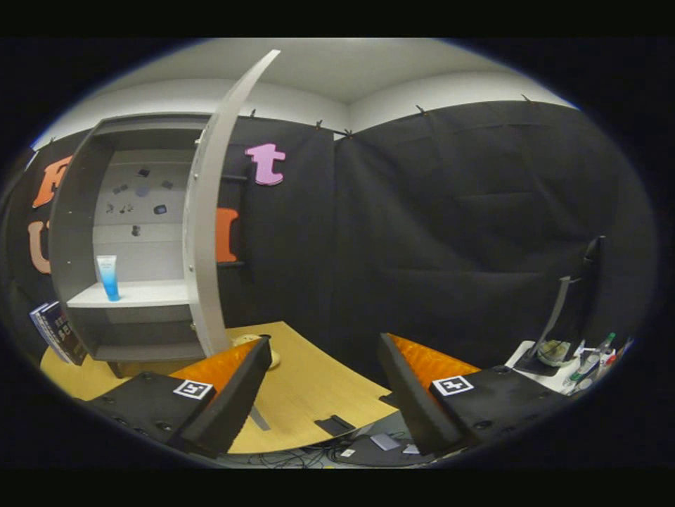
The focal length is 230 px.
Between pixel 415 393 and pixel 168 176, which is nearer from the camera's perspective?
pixel 415 393

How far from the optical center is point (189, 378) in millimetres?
76

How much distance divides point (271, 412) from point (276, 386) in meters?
0.122

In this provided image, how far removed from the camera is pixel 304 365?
0.676 metres

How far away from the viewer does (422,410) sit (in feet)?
0.207

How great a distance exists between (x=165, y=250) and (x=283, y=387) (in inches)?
25.29

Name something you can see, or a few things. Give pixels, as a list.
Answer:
- cabinet door (207, 232)
- grey cabinet (80, 232)
- black cloth wall (467, 226)

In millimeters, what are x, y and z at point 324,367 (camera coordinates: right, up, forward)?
(-38, -430, 671)

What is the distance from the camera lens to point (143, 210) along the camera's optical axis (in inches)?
22.47

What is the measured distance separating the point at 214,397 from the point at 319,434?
1.563ft

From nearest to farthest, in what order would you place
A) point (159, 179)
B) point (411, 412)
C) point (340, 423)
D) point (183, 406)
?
point (183, 406)
point (411, 412)
point (340, 423)
point (159, 179)

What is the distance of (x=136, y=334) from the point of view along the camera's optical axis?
54.0cm

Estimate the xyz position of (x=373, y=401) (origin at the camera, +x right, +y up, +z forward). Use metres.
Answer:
(0.105, -0.455, 0.494)

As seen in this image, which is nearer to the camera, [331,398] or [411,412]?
[411,412]

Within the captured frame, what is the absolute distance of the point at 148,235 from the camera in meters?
0.592

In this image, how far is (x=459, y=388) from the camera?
6.7 centimetres

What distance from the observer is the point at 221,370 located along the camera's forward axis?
3.62 inches

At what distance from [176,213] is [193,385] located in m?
0.813
